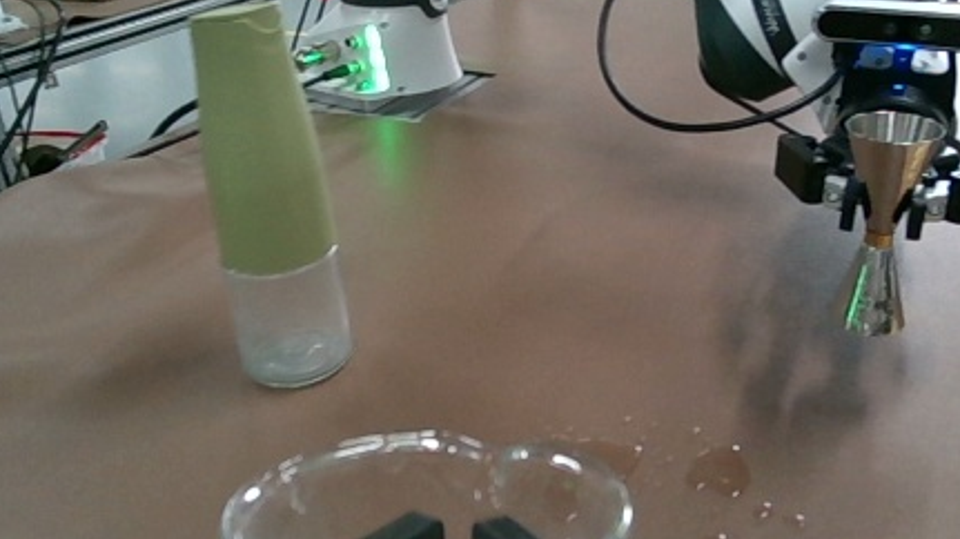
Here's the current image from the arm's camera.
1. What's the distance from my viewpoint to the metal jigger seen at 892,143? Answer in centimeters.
45 centimeters from the camera.
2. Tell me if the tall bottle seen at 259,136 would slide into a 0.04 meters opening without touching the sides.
No
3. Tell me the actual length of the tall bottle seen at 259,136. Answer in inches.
About 9 inches.
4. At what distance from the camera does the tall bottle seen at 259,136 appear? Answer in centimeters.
Estimated at 48 centimeters.
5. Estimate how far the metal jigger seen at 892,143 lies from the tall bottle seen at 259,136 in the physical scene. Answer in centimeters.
Looks like 34 centimeters.
